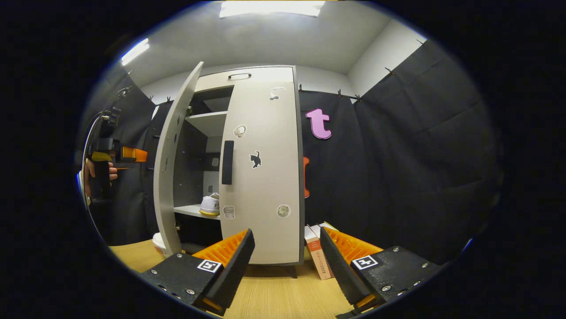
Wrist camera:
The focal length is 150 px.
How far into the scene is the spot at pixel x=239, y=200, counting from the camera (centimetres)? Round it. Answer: 42
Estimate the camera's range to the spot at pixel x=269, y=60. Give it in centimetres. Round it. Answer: 154
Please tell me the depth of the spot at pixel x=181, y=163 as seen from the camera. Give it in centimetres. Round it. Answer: 53
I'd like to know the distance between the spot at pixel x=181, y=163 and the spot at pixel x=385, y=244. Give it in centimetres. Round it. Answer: 132
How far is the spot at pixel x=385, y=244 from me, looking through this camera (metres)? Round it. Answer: 0.61
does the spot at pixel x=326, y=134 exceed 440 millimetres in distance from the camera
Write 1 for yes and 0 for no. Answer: 1
